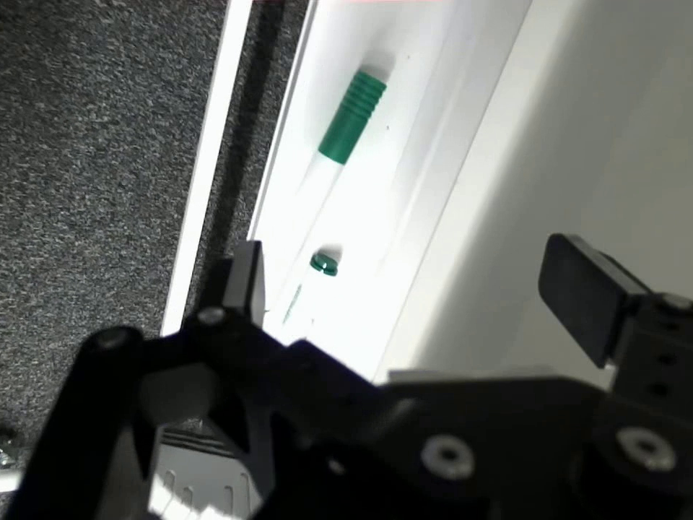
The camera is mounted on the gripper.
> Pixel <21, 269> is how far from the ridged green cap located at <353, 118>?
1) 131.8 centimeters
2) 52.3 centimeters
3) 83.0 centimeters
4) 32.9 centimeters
3
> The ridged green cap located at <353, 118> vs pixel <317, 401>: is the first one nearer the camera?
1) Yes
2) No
2
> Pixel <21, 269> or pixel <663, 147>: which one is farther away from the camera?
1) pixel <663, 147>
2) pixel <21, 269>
2
